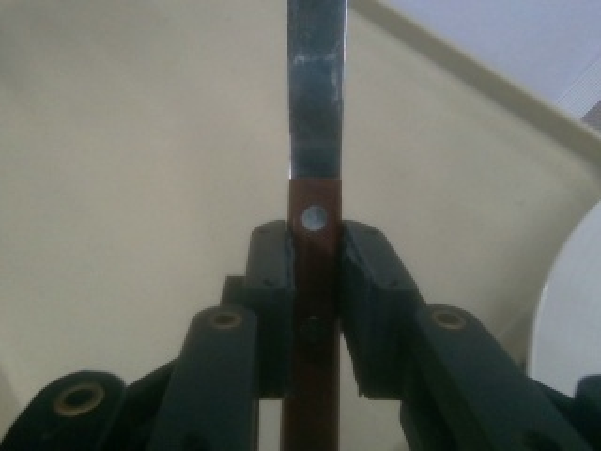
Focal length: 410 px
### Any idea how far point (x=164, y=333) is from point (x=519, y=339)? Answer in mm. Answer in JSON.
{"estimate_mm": 145}

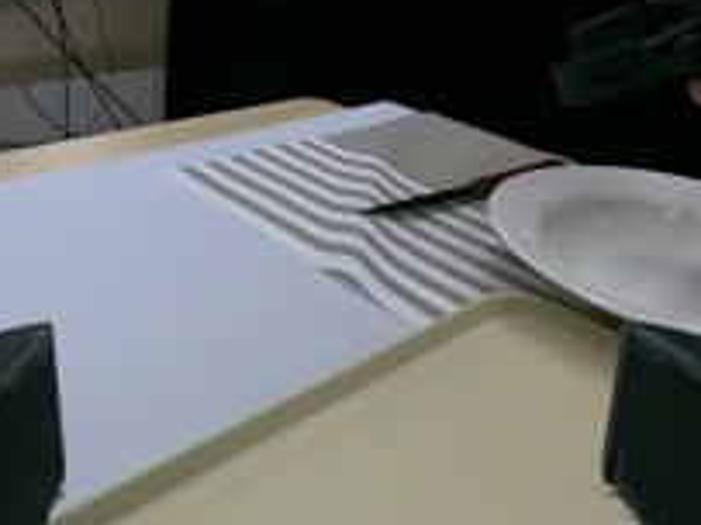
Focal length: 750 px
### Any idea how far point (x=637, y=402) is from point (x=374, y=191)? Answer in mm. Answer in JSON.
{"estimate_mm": 442}

